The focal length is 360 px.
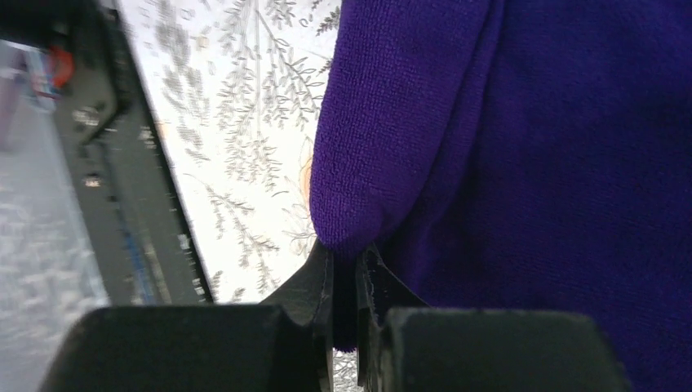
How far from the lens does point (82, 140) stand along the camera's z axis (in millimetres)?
274

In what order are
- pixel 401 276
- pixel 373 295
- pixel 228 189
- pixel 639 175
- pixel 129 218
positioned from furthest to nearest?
pixel 129 218, pixel 228 189, pixel 401 276, pixel 639 175, pixel 373 295

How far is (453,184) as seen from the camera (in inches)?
5.42

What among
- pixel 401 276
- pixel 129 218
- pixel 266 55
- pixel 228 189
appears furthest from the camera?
pixel 129 218

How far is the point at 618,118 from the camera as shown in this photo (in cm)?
11.5

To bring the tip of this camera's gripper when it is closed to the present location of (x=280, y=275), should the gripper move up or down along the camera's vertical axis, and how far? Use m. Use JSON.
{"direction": "down", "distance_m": 0.024}

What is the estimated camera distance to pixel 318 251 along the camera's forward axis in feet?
0.396

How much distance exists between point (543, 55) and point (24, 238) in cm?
47.7

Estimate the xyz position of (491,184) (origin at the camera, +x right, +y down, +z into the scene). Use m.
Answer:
(0.055, -0.006, 0.135)

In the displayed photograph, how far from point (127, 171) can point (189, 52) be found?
0.104 metres

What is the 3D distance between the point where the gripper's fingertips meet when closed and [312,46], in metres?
0.095

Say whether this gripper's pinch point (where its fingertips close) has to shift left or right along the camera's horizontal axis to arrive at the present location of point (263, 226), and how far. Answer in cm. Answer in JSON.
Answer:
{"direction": "left", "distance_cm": 4.8}

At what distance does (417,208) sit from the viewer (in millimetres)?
141

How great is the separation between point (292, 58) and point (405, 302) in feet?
0.460

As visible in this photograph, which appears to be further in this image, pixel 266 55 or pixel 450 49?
pixel 266 55

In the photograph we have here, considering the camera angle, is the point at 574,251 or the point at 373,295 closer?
the point at 373,295

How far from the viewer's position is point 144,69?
0.237m

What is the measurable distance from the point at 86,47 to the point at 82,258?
0.173 meters

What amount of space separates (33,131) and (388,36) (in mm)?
371

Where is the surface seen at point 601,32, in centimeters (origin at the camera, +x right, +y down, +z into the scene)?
(8.2, -5.5, 11.4)

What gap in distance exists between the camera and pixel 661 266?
0.113 metres

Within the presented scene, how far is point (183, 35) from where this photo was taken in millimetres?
214

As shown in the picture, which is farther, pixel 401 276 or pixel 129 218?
pixel 129 218

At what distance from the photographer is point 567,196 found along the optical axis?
0.408 ft

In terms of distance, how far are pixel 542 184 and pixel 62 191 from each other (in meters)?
0.371

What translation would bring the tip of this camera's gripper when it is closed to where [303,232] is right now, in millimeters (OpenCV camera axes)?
(-23, -1, 36)

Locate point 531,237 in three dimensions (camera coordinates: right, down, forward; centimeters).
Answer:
(6.8, 1.4, 13.1)
